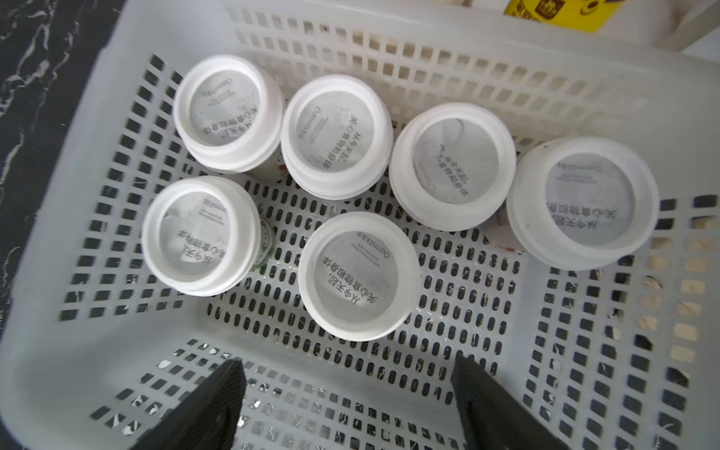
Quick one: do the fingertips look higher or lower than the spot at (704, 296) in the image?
lower
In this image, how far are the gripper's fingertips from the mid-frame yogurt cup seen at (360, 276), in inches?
2.4 inches
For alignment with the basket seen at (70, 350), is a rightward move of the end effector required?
no
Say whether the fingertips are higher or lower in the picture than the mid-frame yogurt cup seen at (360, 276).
lower
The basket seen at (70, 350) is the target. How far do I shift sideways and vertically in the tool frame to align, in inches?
6.6 inches to the left; 1.6 inches down
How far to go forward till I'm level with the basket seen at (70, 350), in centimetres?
4.1 centimetres
